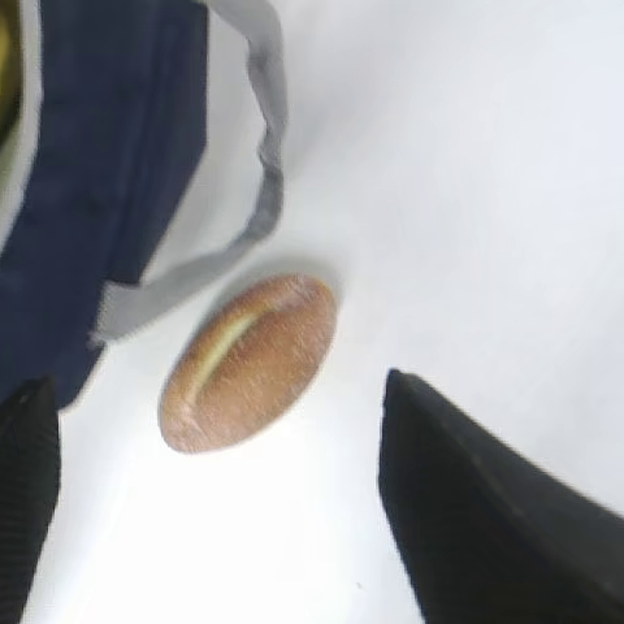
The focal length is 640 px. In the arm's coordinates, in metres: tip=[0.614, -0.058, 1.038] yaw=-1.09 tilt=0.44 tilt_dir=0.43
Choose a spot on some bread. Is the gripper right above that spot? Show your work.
Bread: pixel (252, 351)
Going straight down, the gripper lands at: (201, 347)
Offset right in the picture ~ 0.025 m
Offset up in the picture ~ -0.003 m
Picture right, in the arm's axes = (cos(yaw), sin(yaw)) = (cos(-1.09), sin(-1.09)) = (0.462, -0.887)
Picture up, in the arm's axes = (-sin(yaw), cos(yaw)) = (0.887, 0.462)
Move = offset right * picture right + offset up * picture up = 0.025 * (0.462, -0.887) + (-0.003) * (0.887, 0.462) = (0.009, -0.024) m
Target = tip + move = (0.614, -0.058) + (0.009, -0.024) = (0.623, -0.082) m
Length of the move = sqrt(0.009**2 + (-0.024)**2) = 0.026 m
Lined up (within 0.02 m)? 0.026 >= 0.02, so no
